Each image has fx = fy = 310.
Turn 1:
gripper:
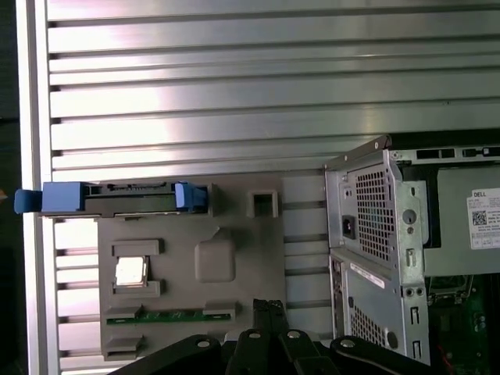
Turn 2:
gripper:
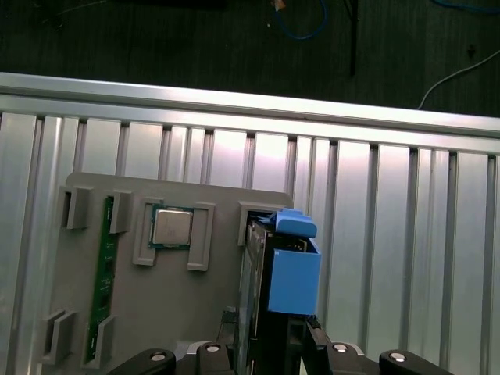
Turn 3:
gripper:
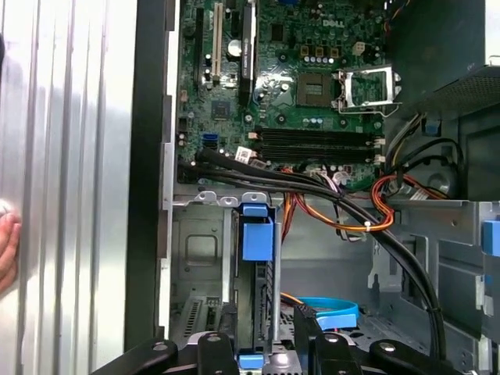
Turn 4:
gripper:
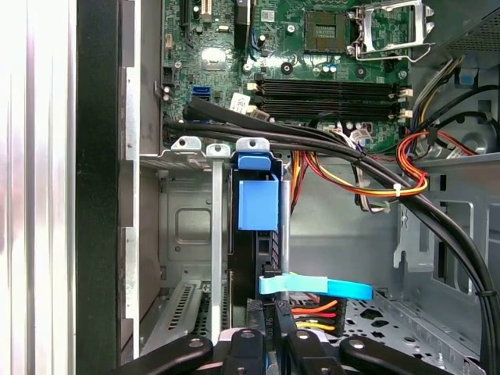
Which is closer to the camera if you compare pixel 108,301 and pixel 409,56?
The closer one is pixel 108,301.
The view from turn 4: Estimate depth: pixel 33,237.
0.306 m or so.
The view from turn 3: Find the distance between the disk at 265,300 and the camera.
Estimated at 0.223 m.
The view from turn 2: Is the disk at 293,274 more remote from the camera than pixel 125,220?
Nope.
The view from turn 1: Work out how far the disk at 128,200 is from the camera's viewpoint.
0.215 m or so.
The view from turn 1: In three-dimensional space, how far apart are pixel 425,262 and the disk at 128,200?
Looks like 0.213 m.
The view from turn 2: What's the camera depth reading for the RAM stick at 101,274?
It's 0.252 m away.
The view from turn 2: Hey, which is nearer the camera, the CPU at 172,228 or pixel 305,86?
It looks like the CPU at 172,228 is nearer.
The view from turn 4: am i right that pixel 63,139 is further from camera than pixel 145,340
Yep.
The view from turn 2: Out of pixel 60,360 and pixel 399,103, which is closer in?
Should be pixel 60,360.
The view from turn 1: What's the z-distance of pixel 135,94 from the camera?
Estimated at 0.373 m.
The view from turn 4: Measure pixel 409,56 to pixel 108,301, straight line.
Looks like 0.331 m.
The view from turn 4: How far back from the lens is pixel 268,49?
Approximately 0.301 m.
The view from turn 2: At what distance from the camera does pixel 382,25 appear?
Around 1.164 m.
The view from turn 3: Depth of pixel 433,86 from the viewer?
That's 0.297 m.
